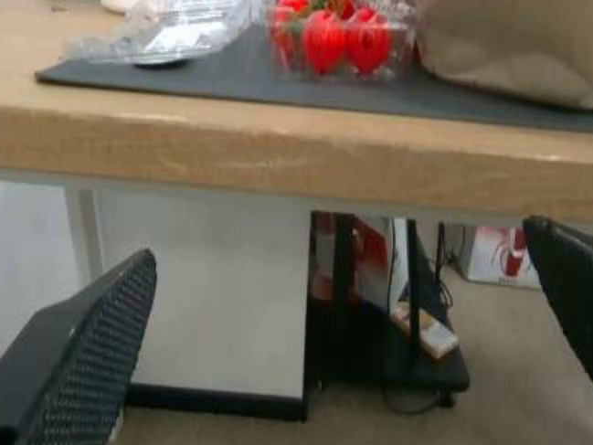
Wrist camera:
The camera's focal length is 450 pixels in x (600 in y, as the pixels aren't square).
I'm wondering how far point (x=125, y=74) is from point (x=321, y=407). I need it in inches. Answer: Approximately 38.3 inches.
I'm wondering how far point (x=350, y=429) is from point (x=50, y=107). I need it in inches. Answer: Approximately 38.8 inches.
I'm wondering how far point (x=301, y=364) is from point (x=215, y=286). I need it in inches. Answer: Approximately 9.5 inches.
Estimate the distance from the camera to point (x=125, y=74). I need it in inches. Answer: Approximately 8.9 inches.
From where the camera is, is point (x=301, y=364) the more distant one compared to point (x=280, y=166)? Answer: Yes.
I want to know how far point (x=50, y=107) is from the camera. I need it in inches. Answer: Approximately 7.3 inches.
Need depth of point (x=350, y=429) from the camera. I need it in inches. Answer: Approximately 41.4 inches.
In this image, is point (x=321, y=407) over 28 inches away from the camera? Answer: Yes.
